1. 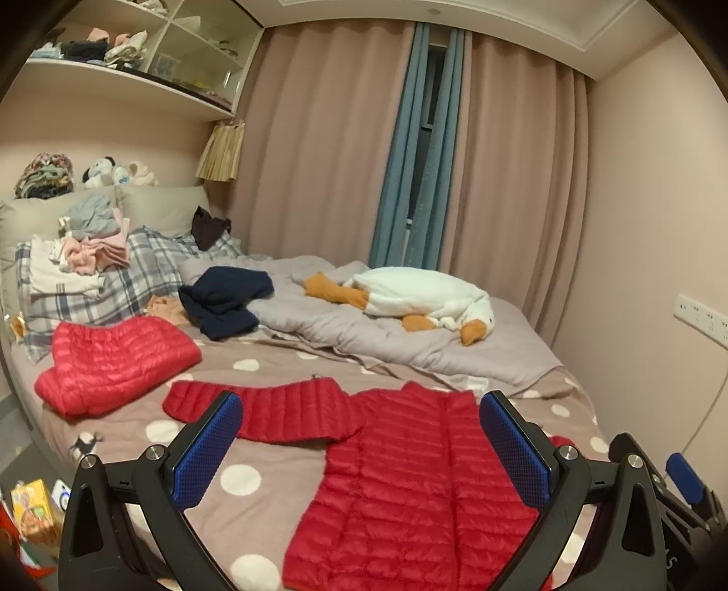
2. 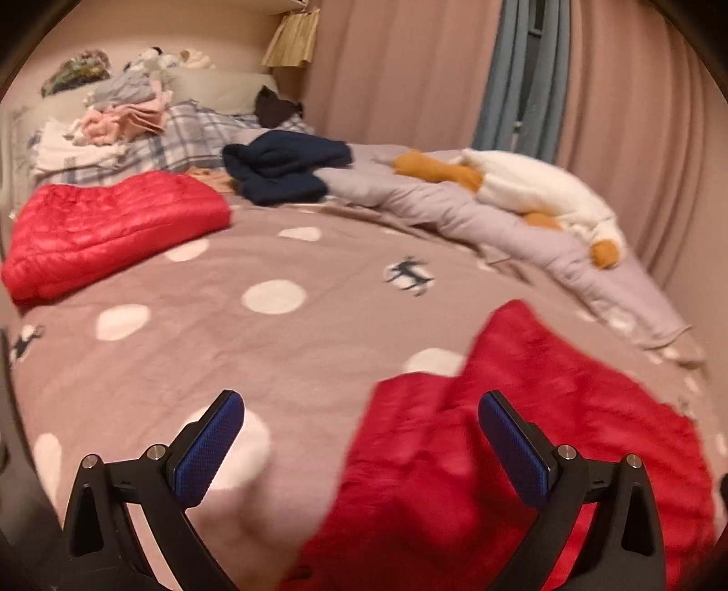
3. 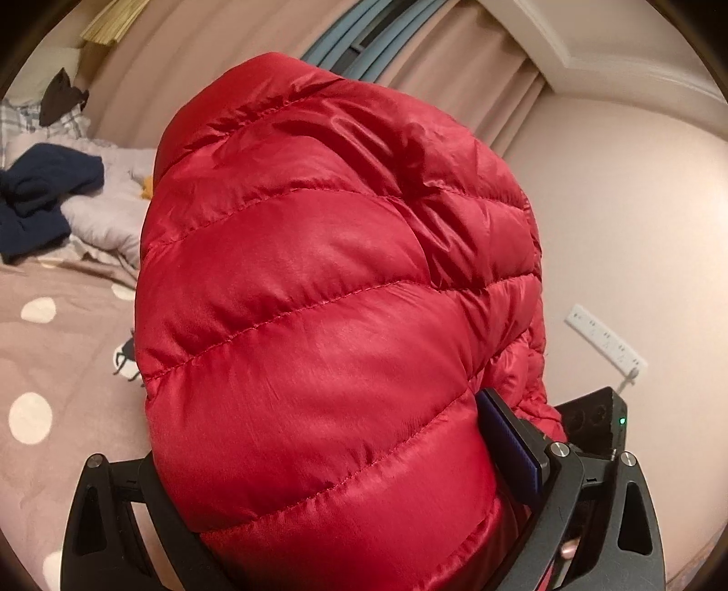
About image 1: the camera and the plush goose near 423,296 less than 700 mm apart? Nope
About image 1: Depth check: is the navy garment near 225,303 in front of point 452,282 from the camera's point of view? Yep
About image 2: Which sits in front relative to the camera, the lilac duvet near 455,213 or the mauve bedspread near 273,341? mauve bedspread
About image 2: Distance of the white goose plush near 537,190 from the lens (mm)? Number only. 559
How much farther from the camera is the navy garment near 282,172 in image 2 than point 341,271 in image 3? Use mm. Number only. 523
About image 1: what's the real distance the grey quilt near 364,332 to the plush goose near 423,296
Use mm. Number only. 279
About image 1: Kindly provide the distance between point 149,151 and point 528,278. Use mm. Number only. 2330
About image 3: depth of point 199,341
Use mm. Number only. 59
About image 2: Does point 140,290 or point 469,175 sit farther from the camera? point 469,175
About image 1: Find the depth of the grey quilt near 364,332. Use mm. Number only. 828
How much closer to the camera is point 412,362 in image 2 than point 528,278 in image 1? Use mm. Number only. 1188
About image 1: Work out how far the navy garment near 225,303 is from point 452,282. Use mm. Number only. 825
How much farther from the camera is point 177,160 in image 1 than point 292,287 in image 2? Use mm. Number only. 973
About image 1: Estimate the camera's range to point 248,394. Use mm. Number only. 551
